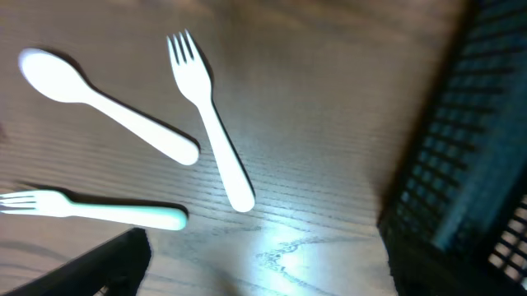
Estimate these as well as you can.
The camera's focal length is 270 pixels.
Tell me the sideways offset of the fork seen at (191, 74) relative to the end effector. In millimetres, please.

60 mm to the left

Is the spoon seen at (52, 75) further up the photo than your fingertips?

yes

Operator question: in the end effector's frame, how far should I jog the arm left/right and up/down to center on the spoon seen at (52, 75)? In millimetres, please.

174 mm to the left, 31 mm up

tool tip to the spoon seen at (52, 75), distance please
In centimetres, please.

23.2 cm

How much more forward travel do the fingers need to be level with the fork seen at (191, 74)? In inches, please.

6.0 in

